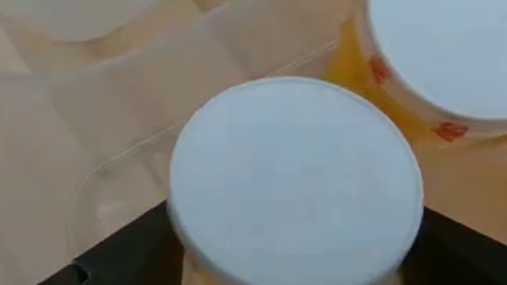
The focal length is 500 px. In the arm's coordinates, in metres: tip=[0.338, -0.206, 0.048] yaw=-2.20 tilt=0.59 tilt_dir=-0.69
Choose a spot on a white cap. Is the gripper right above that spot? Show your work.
White cap: at (297, 185)
Spot straight below the gripper: (297, 218)
Gap right in the picture ~ -0.004 m
Gap up in the picture ~ 0.003 m
Picture right, in the arm's axes = (cos(yaw), sin(yaw)) = (cos(-2.20), sin(-2.20)) = (-0.589, -0.808)
Picture up, in the arm's axes = (-sin(yaw), cos(yaw)) = (0.808, -0.589)
Move = gap right * picture right + gap up * picture up = -0.004 * (-0.589, -0.808) + 0.003 * (0.808, -0.589) = (0.005, 0.001) m
Goal = tip + move = (0.338, -0.206) + (0.005, 0.001) = (0.343, -0.205) m
Distance to move = sqrt(0.005**2 + 0.001**2) = 0.005 m
Lined up (within 0.02 m)? 0.005 < 0.02, so yes
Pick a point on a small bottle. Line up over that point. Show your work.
Small bottle: at (461, 54)
Spot straight below the gripper: (297, 218)
Gap right in the picture ~ 0.028 m
Gap up in the picture ~ 0.029 m
Picture right, in the arm's axes = (cos(yaw), sin(yaw)) = (cos(-2.20), sin(-2.20)) = (-0.589, -0.808)
Picture up, in the arm's axes = (-sin(yaw), cos(yaw)) = (0.808, -0.589)
Move = gap right * picture right + gap up * picture up = 0.028 * (-0.589, -0.808) + 0.029 * (0.808, -0.589) = (0.007, -0.040) m
Goal = tip + move = (0.338, -0.206) + (0.007, -0.040) = (0.345, -0.246) m
Distance to move = sqrt(0.007**2 + (-0.040)**2) = 0.041 m
Lined up before the move (within 0.02 m)? 0.041 >= 0.02, so no
